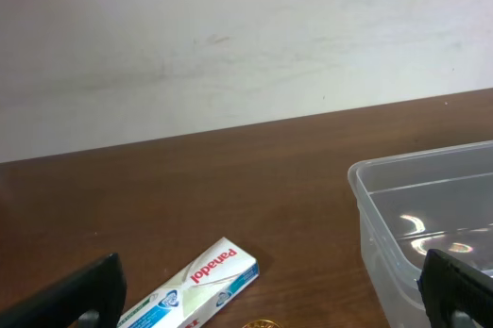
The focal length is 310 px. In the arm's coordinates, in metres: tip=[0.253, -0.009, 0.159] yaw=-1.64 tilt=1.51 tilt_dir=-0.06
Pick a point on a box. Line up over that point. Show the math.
Box: at (197, 291)
Where the gripper would land: below the image
Offset right in the image: about -0.083 m
Offset up in the image: about 0.101 m
Image right, in the arm's axes = (cos(yaw), sin(yaw)) = (cos(-1.64), sin(-1.64)) = (-0.069, -0.998)
Image up, in the arm's axes = (-sin(yaw), cos(yaw)) = (0.998, -0.069)
Move = offset right * image right + offset up * image up = -0.083 * (-0.069, -0.998) + 0.101 * (0.998, -0.069) = (0.107, 0.076) m
Target = tip + move = (0.253, -0.009) + (0.107, 0.076) = (0.360, 0.067) m
Distance to move = sqrt(0.107^2 + 0.076^2) = 0.131 m
Already lined up (within 0.02 m)? 0.131 >= 0.02, so no
